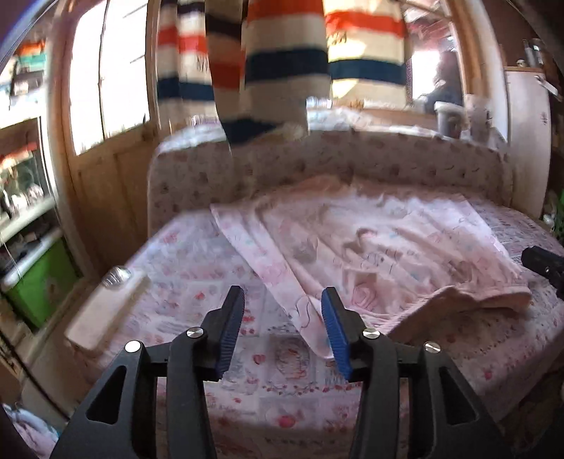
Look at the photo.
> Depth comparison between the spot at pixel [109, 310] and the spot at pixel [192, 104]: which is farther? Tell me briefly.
The spot at pixel [192, 104] is further.
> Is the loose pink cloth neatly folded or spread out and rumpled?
It is spread out and rumpled.
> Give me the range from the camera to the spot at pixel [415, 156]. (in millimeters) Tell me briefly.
Approximately 450 mm.
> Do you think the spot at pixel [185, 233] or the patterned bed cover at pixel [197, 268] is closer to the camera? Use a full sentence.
It looks like the patterned bed cover at pixel [197, 268] is nearer.
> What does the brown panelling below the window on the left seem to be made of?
It seems to be made of wood.
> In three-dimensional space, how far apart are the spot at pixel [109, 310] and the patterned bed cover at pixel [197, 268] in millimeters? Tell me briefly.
Best guess: 131 mm.
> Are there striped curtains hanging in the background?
Yes, striped curtains are hanging by the windows.
